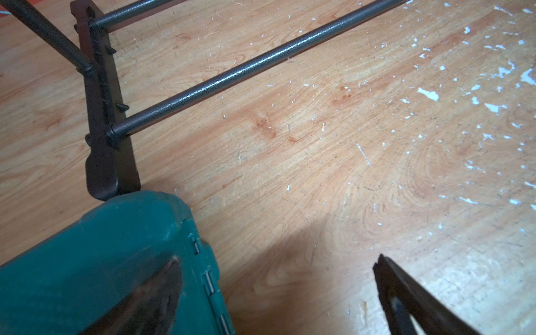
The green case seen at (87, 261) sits 10.4 cm from the gripper's fingertips.
